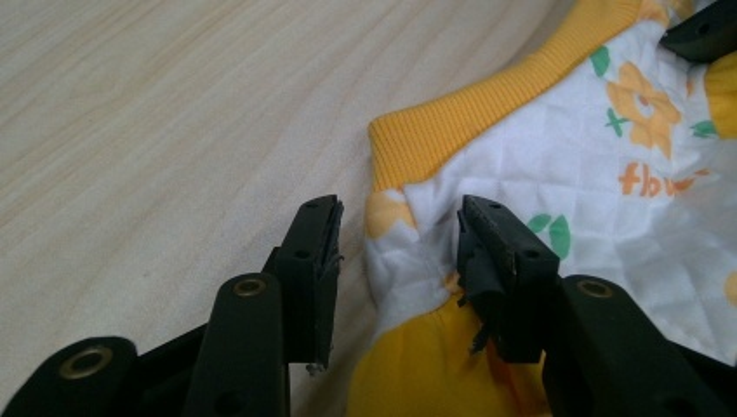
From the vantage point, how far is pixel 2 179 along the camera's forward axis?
0.387 feet

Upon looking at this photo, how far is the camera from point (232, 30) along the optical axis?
13.7cm

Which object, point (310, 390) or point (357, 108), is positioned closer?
point (310, 390)

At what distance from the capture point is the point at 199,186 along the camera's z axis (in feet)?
0.39

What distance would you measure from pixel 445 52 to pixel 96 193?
4.99 inches

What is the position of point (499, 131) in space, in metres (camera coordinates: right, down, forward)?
(0.032, -0.019, 0.093)

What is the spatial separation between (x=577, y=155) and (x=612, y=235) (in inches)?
0.83

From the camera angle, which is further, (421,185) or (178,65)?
(178,65)

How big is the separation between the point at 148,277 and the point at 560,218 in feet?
0.38

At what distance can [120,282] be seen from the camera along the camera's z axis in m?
0.11

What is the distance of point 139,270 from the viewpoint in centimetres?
11.2

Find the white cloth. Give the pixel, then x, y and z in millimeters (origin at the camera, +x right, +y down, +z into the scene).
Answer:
[409,235], at (10, 6, 91)

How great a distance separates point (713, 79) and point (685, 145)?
0.04 metres

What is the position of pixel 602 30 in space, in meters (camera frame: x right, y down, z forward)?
(0.075, -0.057, 0.119)

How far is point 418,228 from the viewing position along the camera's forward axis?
0.302ft

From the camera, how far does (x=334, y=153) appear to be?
0.12 m

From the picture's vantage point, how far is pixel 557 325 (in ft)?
0.22
